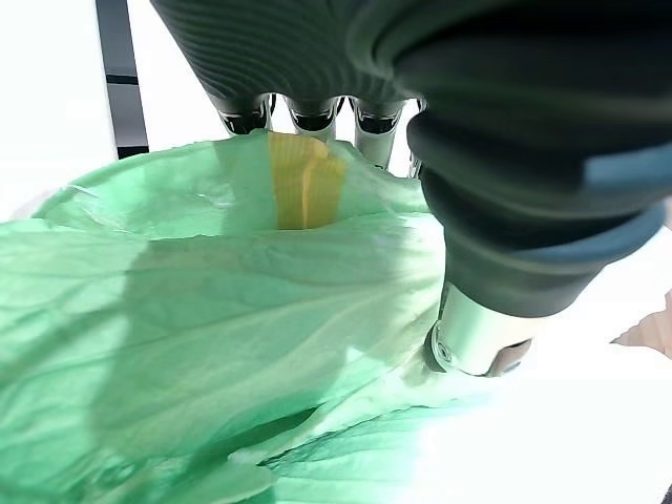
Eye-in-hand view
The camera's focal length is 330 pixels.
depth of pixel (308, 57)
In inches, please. Pixel (308, 57) sits about 2.9 in away.
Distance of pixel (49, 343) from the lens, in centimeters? Somewhere near 10.0 cm.
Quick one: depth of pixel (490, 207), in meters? That's 0.060 m.
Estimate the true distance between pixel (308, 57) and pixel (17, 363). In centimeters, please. Estimated: 11.8 cm.
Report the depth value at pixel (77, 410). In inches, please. I'd estimate 3.8 in.
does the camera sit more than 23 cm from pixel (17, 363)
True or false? False
